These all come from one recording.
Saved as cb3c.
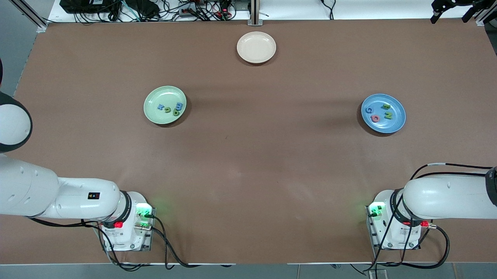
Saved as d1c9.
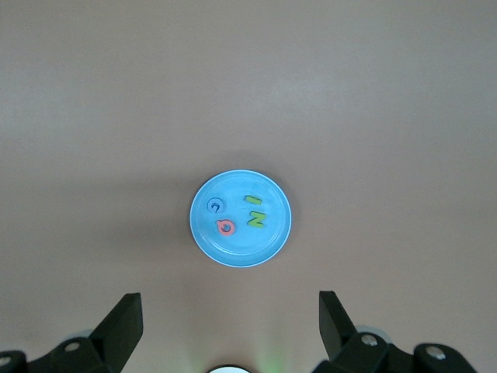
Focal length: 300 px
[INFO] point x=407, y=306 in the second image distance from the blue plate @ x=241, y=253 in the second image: 0.383 m
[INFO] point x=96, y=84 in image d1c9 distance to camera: 0.559 m
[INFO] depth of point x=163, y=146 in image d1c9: 0.582 m
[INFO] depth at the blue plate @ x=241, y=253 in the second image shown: 0.616 m
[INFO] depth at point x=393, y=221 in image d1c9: 0.613 m
